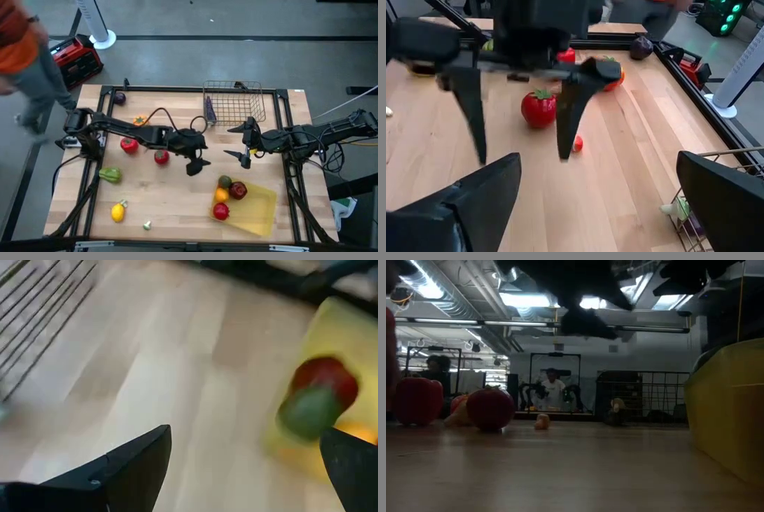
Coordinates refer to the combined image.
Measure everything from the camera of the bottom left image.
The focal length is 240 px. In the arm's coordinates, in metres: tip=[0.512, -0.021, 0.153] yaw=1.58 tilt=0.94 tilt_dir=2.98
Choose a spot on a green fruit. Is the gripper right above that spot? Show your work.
Green fruit: at (310, 410)
Where the gripper would land: (200, 496)
Error right in the picture ≈ 0.087 m
Error up in the picture ≈ 0.065 m
Picture right, in the arm's axes = (cos(yaw), sin(yaw)) = (cos(1.58), sin(1.58)) = (-0.009, 1.000)
Picture up, in the arm's axes = (-sin(yaw), cos(yaw)) = (-1.000, -0.009)
Move = error right * picture right + error up * picture up = 0.087 * (-0.009, 1.000) + 0.065 * (-1.000, -0.009) = (-0.066, 0.086) m
Goal = tip + move = (0.512, -0.021) + (-0.066, 0.086) = (0.446, 0.065) m
Distance to move = sqrt((-0.066)^2 + 0.086^2) = 0.108 m
Lined up (within 0.02 m)? 0.108 >= 0.02, so no
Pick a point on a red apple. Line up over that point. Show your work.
Red apple: at (329, 379)
Where the gripper would land: (200, 496)
Error right in the picture ≈ 0.118 m
Error up in the picture ≈ 0.106 m
Picture right, in the arm's axes = (cos(yaw), sin(yaw)) = (cos(1.58), sin(1.58)) = (-0.009, 1.000)
Picture up, in the arm's axes = (-sin(yaw), cos(yaw)) = (-1.000, -0.009)
Move = error right * picture right + error up * picture up = 0.118 * (-0.009, 1.000) + 0.106 * (-1.000, -0.009) = (-0.107, 0.117) m
Goal = tip + move = (0.512, -0.021) + (-0.107, 0.117) = (0.405, 0.096) m
Distance to move = sqrt((-0.107)^2 + 0.117^2) = 0.159 m
Lined up already (within 0.02 m)? 0.159 >= 0.02, so no
